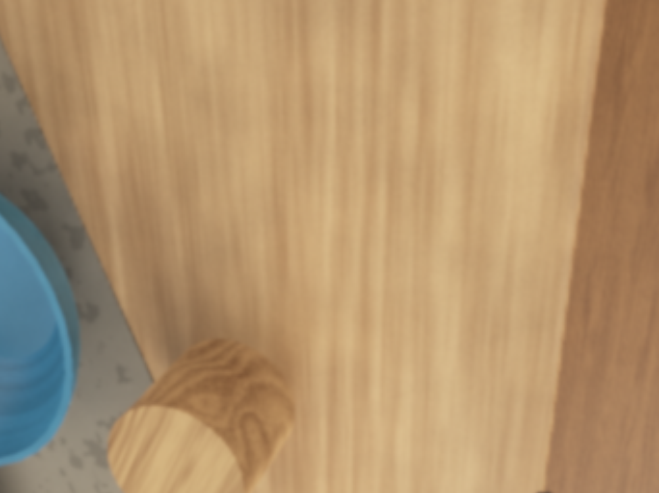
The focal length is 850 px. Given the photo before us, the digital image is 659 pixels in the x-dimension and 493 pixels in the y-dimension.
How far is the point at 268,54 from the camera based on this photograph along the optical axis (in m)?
0.254

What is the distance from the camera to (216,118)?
26.6 centimetres

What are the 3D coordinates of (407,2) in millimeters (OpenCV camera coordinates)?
(21, -65, 236)

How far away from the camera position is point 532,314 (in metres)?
0.257

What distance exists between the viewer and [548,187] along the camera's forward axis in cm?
24.2

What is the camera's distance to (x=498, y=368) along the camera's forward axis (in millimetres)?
267

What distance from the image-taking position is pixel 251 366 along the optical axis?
11.21 inches

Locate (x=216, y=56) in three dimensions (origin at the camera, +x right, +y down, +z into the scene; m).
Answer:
(-0.034, -0.057, 0.259)

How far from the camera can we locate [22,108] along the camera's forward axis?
286 millimetres

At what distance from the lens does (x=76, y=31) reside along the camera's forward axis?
27.1 centimetres

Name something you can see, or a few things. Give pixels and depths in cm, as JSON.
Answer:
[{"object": "cylinder", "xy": [203, 436], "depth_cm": 25.4}]
